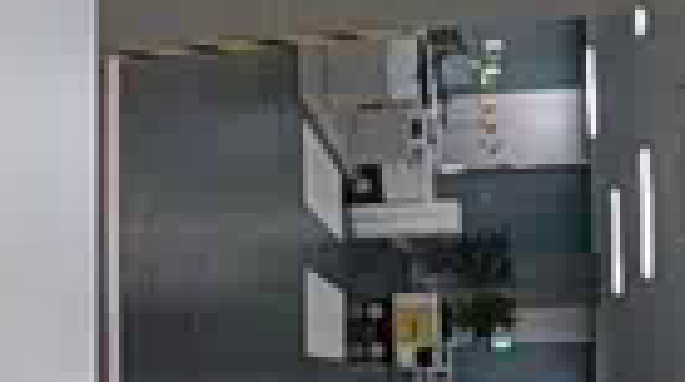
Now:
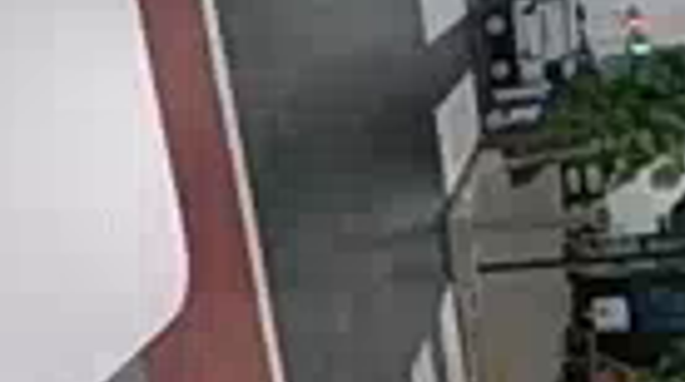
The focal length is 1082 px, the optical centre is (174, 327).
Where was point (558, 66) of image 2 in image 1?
out of view
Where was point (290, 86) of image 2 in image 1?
out of view
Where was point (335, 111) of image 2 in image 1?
out of view
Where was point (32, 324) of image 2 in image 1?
out of view
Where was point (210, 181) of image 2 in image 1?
out of view
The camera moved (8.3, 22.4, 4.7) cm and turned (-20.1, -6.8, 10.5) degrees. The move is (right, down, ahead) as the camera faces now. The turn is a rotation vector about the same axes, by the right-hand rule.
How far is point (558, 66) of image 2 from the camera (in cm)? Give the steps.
In image 1: out of view, so can't triangulate
Depth by eye ≈ 887.9 cm
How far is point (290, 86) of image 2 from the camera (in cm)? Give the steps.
In image 1: out of view, so can't triangulate
Depth by eye ≈ 384.9 cm
